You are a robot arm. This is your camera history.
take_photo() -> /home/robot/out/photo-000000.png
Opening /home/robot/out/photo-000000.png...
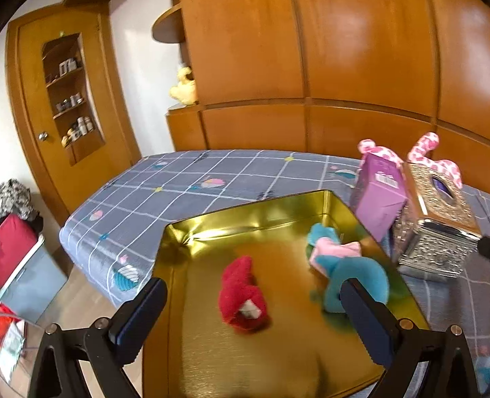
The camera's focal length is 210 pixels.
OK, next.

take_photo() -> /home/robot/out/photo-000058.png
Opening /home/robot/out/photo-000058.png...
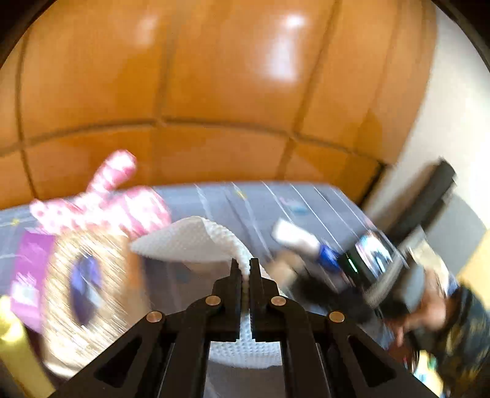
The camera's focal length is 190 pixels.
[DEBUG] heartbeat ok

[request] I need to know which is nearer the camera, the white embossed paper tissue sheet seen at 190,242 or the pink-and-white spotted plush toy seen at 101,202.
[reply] white embossed paper tissue sheet
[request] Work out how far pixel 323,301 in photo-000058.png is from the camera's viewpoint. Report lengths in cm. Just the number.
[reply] 27.8
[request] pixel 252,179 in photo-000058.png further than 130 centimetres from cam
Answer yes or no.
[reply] No
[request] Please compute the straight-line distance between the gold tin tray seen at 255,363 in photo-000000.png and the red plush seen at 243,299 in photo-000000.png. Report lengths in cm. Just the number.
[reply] 7.5
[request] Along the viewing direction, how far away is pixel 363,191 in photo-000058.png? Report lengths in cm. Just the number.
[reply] 102.2
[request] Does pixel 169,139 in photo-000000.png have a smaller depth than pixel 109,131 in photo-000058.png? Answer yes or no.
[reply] No
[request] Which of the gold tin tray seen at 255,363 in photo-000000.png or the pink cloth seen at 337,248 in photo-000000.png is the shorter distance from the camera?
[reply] gold tin tray
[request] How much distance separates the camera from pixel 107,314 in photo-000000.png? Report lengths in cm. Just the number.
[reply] 74.4
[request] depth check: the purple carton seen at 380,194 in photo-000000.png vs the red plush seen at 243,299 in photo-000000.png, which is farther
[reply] purple carton
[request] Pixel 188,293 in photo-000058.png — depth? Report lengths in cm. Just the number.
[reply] 25.6
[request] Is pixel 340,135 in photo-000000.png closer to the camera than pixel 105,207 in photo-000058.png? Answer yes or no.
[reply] No
